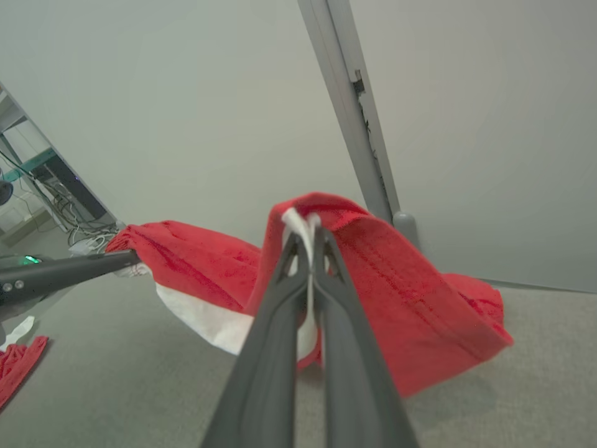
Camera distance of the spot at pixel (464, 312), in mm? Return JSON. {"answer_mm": 152}
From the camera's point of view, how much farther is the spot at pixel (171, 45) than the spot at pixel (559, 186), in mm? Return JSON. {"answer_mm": 159}
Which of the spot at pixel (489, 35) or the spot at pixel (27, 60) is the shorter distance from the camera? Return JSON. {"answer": "spot at pixel (489, 35)"}
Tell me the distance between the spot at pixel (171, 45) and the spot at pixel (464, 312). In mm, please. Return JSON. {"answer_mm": 635}
